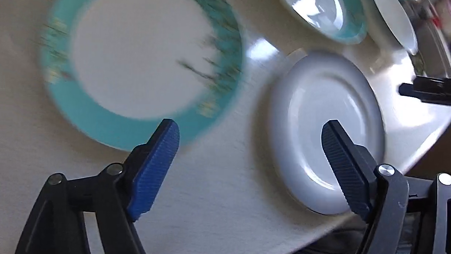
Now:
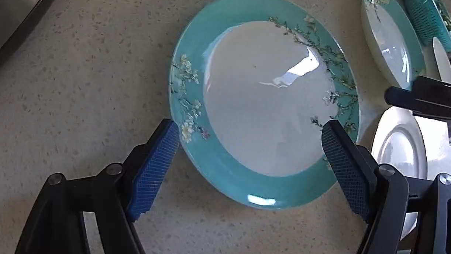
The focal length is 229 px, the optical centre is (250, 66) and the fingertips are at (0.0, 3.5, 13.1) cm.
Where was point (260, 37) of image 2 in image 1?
out of view
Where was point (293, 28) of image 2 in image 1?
out of view
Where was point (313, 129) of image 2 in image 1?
[187, 73]
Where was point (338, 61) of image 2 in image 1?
[219, 5]
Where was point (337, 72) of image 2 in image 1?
[217, 16]
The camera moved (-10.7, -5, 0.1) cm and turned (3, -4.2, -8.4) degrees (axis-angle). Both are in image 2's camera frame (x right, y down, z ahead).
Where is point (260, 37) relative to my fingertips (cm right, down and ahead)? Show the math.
Match in image 1: out of view, so can't triangulate
Depth ~ 21.6 cm
Right of the camera = (x - centre x) * depth / focal length = (260 - 250) * 21.6 / 229 = 0.9 cm
Down from the camera = (y - centre y) * depth / focal length = (37 - 66) * 21.6 / 229 = -2.7 cm
Offset = (right, down, depth) - fingertips = (0.9, -2.7, 21.6) - (0.0, 3.5, 13.1) = (0.9, -6.2, 8.5) cm
Would the fingertips close on that exact spot? no
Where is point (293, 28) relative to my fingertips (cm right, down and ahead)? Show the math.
Match in image 1: out of view, so can't triangulate
Depth ~ 23.3 cm
Right of the camera = (x - centre x) * depth / focal length = (293 - 250) * 23.3 / 229 = 4.4 cm
Down from the camera = (y - centre y) * depth / focal length = (28 - 66) * 23.3 / 229 = -3.9 cm
Offset = (right, down, depth) - fingertips = (4.4, -3.9, 23.3) - (0.0, 3.5, 13.1) = (4.4, -7.4, 10.2) cm
Would the fingertips close on that exact spot? no
